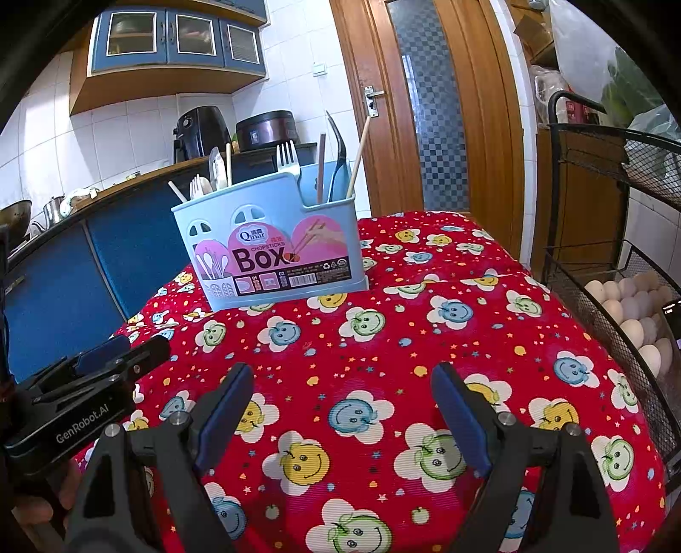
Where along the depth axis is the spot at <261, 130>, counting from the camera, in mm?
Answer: 1053 mm
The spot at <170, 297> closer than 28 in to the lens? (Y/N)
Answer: Y
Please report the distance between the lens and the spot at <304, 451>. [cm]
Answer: 12.9 cm
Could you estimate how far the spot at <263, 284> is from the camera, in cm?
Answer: 25.8 cm
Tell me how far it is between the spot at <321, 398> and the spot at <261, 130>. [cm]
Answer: 130.8 cm
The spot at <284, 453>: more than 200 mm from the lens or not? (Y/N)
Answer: N
